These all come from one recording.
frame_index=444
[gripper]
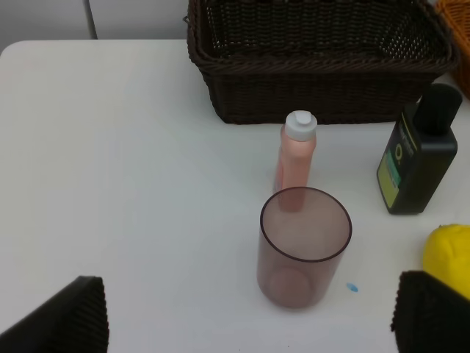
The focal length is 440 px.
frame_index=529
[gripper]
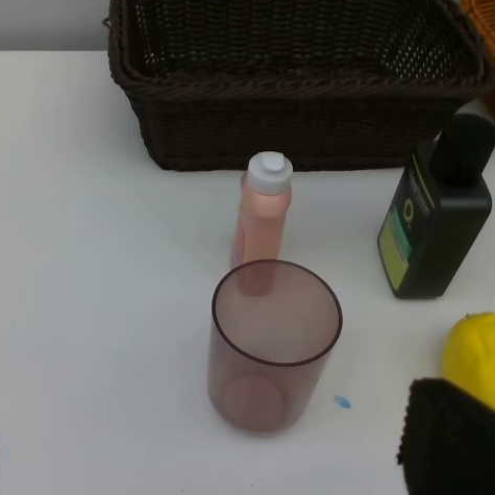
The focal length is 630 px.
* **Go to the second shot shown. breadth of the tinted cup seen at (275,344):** 0.065 m
